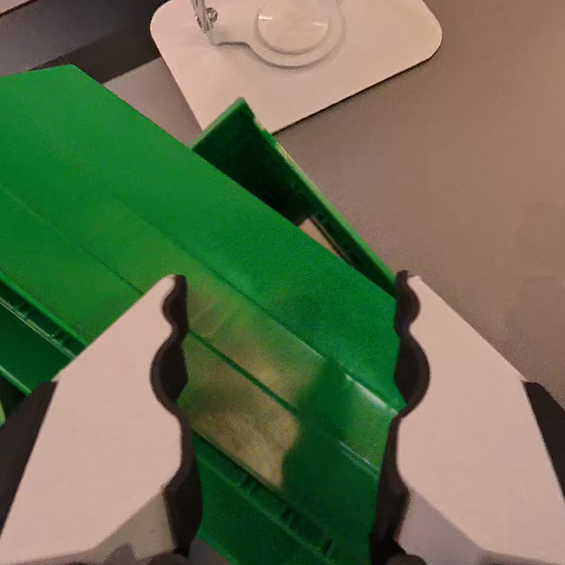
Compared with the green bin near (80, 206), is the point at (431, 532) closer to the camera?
Yes.
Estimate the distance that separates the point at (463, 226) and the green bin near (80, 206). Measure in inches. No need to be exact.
A string stretched from the point at (463, 226) to the green bin near (80, 206) would measure 11 inches.
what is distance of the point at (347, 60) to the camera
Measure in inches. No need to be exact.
The point at (347, 60) has a depth from the camera of 16 inches.
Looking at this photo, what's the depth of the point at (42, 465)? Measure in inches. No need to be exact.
The distance from the camera to the point at (42, 465) comes out to 3 inches.
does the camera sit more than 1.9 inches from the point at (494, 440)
Yes.
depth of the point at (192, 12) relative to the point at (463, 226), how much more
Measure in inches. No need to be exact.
Behind the point at (463, 226), at a greater camera distance, sits the point at (192, 12), by 3 inches.
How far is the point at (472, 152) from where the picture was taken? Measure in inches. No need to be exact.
The camera sees the point at (472, 152) at a depth of 15 inches.
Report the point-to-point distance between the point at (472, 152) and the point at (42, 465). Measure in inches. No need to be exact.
The distance separating the point at (472, 152) and the point at (42, 465) is roughly 15 inches.
